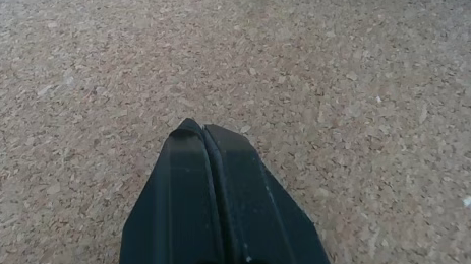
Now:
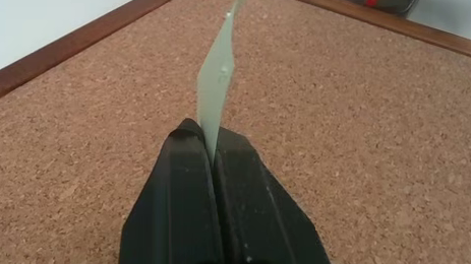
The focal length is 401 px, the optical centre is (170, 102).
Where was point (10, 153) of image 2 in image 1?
out of view
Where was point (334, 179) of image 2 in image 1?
[215, 12]
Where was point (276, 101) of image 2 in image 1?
out of view
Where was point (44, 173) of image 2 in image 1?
out of view
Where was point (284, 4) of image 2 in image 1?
out of view
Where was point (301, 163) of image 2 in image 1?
[181, 4]
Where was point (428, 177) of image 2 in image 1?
out of view
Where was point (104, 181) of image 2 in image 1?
out of view
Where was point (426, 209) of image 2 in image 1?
[310, 23]
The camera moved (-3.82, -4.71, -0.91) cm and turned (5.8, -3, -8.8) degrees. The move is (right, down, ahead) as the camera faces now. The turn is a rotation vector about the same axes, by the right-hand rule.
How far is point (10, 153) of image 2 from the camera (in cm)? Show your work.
Match in image 1: out of view, so can't triangulate
Depth ≈ 17.0 cm
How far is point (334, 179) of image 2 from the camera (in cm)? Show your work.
Match in image 1: (215, 12)
Lens distortion: small
With the camera's turn undone = (215, 12) rotated by (-5.8, 3, 8.8) degrees = (246, 63)
Disparity in y = 63 − 179 = -116 px
Pixels from centre = 63 − 102 = -39 px
Depth = (focal length × move down − pixels from centre × move ahead) / disparity = (401 × (-4.71) − (-39) × (-0.91)) / (-116) = (-1888.71 − 35.49) / (-116) = -1924.2 / (-116) = 16.6 cm
